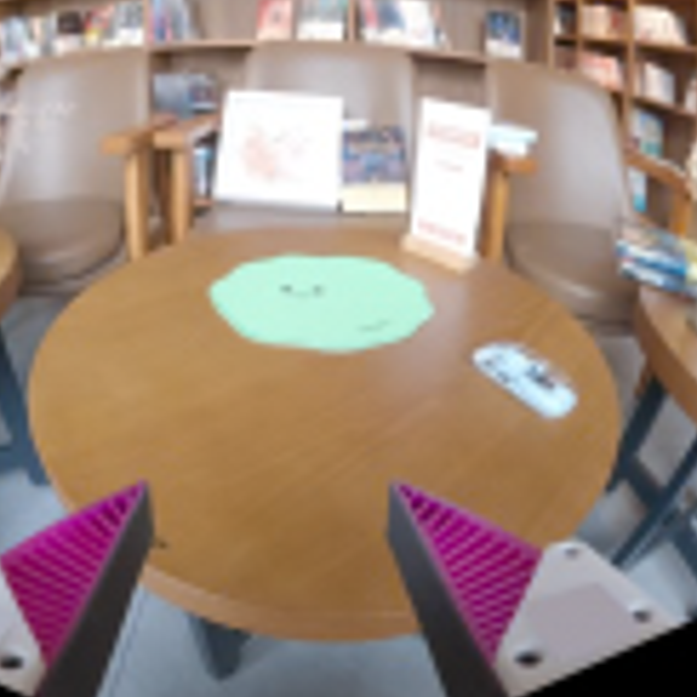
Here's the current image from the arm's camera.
The depth of the round wooden table located at (x=179, y=408) is 15.6in.
Seen from the camera, the green mat located at (x=322, y=305) lies at a depth of 21.8in.
The small pale mouse located at (x=528, y=379) is at a depth of 17.6in.
The direct distance between the green mat located at (x=322, y=305) and the round wooden table located at (x=179, y=408) works out to 8.5in.
The estimated depth of point (x=225, y=345) from the camera is 18.8in.
